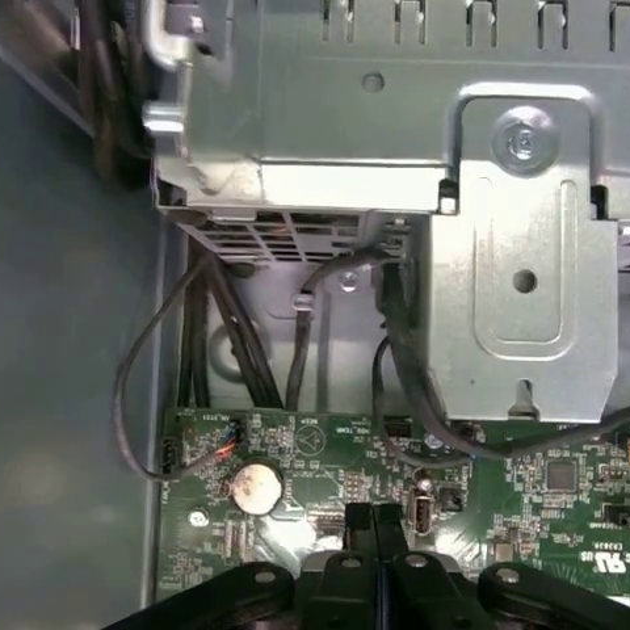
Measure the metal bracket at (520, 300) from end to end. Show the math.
True size ≈ 8.4 cm
Opposite edges: (517, 415), (526, 93)
Apparent size = √((526 − 517)² + (415 − 93)²) = 322 px
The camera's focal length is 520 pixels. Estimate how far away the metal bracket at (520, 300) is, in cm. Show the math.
Depth = focal length × true size / apparent size = 520 × 8.4 / 322 = 13.6 cm
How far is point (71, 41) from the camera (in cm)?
12.8
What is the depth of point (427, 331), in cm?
13.4
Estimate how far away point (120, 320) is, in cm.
17.5
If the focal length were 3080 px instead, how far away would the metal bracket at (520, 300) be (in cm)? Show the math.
Depth = focal length × true size / apparent size = 3080 × 8.4 / 322 = 80.3 cm
